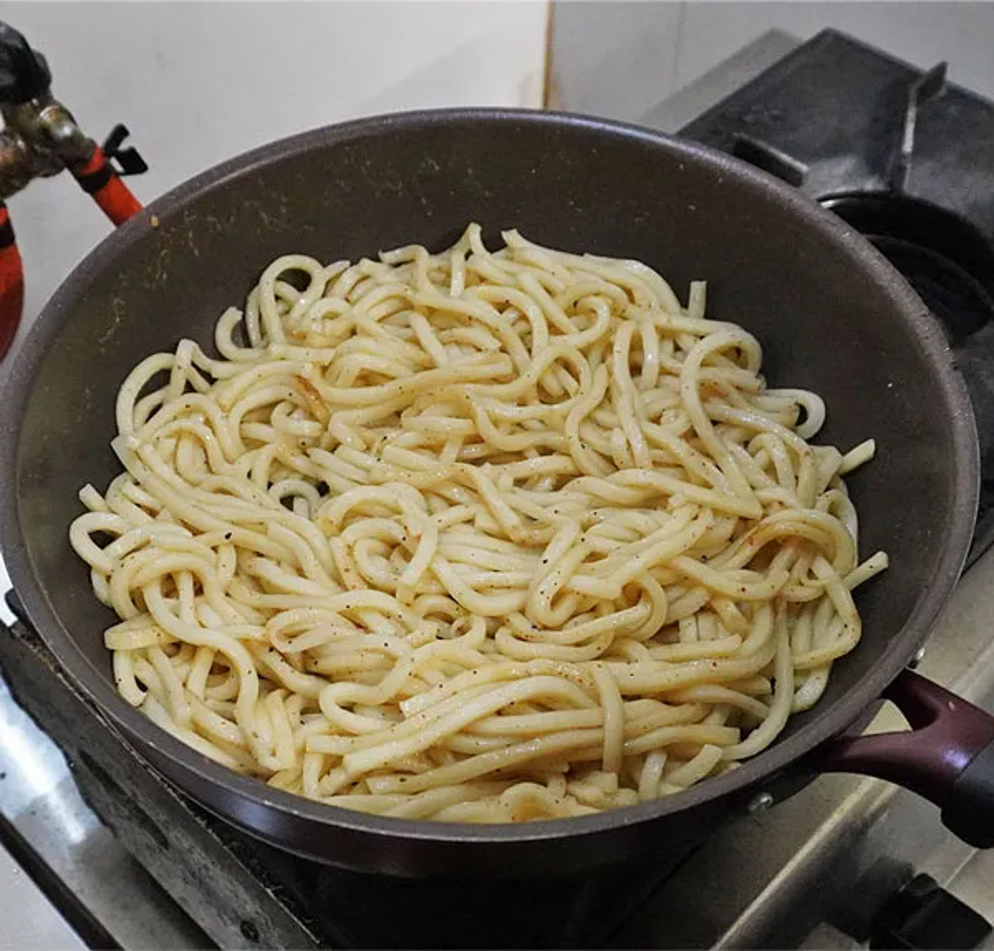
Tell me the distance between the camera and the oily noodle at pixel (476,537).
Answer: 26.4 in
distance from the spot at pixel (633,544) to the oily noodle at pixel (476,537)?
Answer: 2.1 in
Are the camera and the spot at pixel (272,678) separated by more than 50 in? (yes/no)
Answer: no
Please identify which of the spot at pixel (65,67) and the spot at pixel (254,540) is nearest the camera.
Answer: the spot at pixel (254,540)
